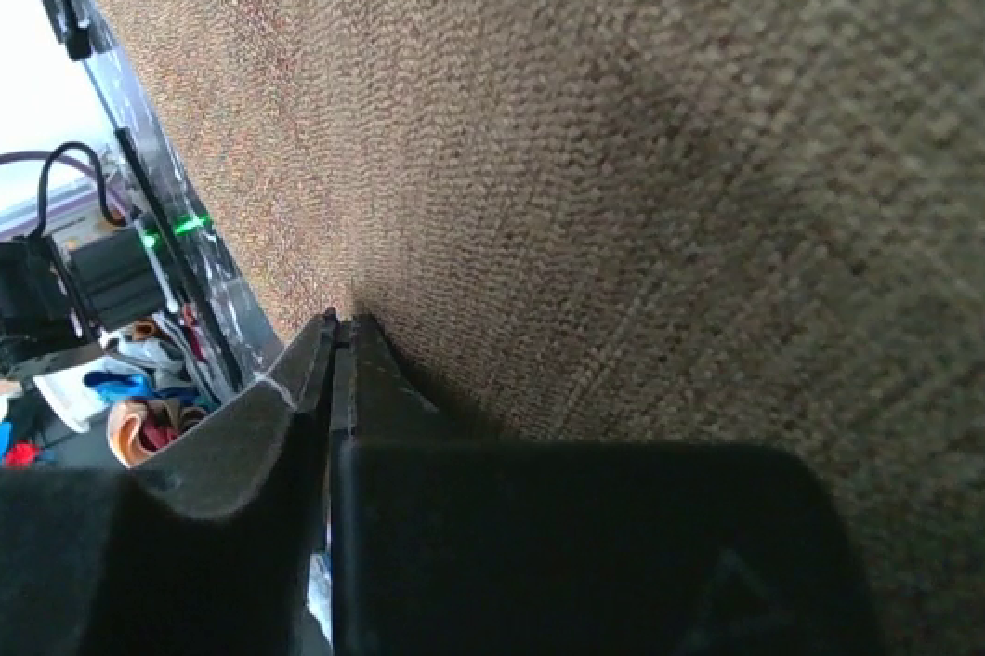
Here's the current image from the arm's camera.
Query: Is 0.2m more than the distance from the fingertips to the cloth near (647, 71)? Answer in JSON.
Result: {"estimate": true}
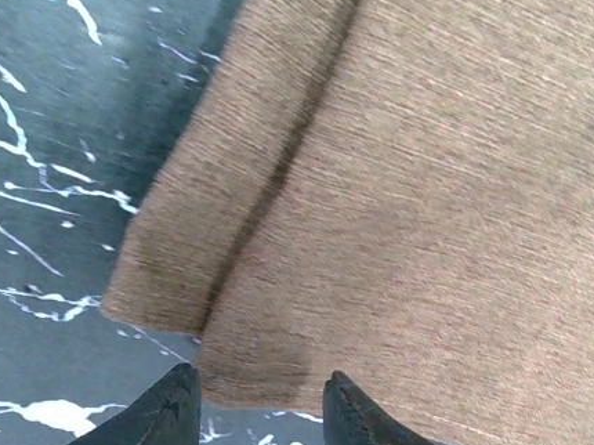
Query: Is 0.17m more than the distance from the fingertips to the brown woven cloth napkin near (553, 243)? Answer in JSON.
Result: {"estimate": true}
